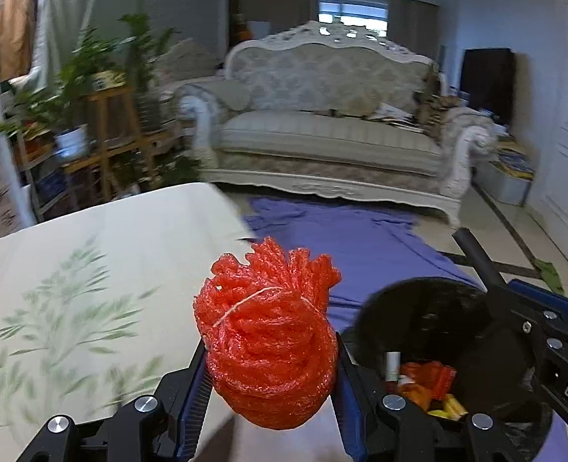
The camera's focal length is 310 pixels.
How far is the pale ornate sofa at (330, 128) from where the picture was taken? 1.57 m
Give the depth of the cream floral cloth at (40, 323) relative to the camera. 0.20 m
Check: the bin at (430, 323) nearer than 0.7 m to camera? Write 1 for yes and 0 for no. 1
camera to point (161, 167) distance pls 1.54 m
what is distance of point (81, 192) to the camera 1.41 m
Which sits further from the lens, point (500, 85) or point (37, 393)? point (500, 85)
